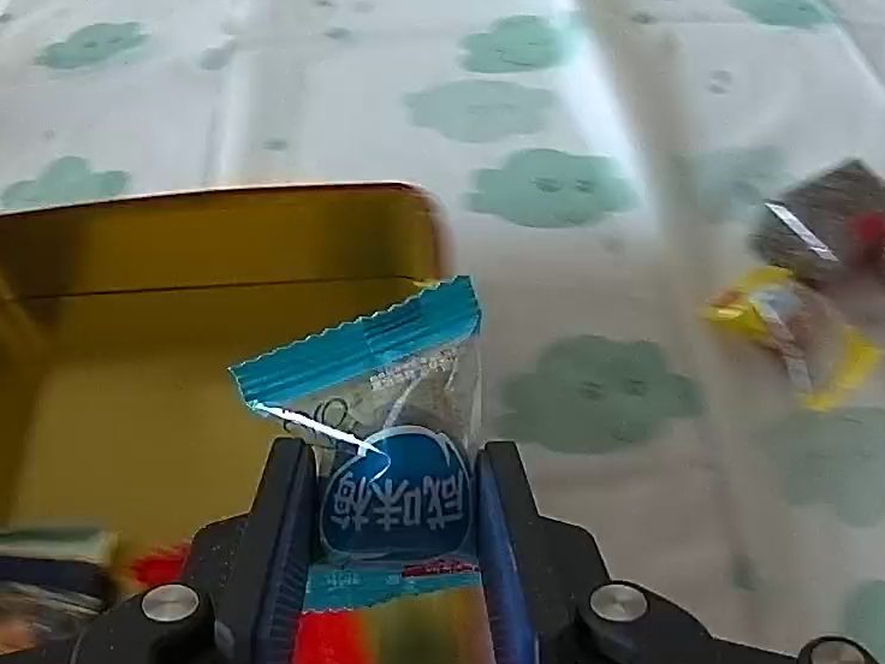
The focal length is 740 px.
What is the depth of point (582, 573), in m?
0.082
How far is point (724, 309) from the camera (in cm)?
23.8
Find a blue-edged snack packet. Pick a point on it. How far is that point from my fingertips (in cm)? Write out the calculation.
Where the fingertips would meet: pixel (396, 469), depth ≈ 13.1 cm
Blue-edged snack packet: pixel (385, 393), depth ≈ 11.8 cm
Forward = object depth - fingertip depth = 11.8 - 13.1 = -1.3 cm
Right of the fingertips ≈ -0.2 cm
Down from the fingertips ≈ -1.6 cm
Distance = √(forward² + right² + down²) = √((-1.3)² + (-0.2)² + (-1.6)²) = 2.1 cm
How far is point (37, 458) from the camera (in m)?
0.224
